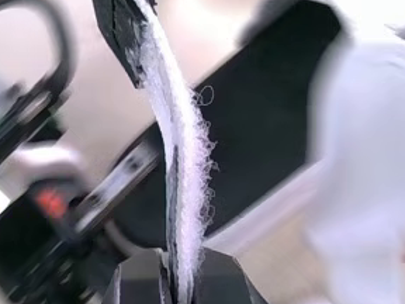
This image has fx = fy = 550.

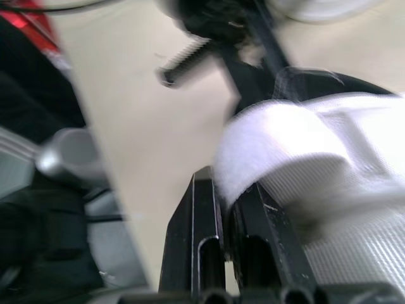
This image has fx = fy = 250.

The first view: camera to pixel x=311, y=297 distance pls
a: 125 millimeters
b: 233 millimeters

b

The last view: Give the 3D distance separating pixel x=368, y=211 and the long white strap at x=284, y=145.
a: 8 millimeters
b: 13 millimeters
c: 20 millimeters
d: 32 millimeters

d

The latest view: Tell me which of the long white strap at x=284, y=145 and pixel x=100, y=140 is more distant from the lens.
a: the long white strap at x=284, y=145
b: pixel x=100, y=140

b

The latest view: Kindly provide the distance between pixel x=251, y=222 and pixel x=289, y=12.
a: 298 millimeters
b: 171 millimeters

b

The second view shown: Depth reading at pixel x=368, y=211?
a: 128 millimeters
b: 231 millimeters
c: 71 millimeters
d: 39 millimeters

c

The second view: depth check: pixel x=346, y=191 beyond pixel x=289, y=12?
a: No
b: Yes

a

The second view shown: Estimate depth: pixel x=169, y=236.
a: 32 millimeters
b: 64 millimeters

b

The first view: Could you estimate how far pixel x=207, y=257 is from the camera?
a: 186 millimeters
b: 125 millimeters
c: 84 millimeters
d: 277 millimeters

c

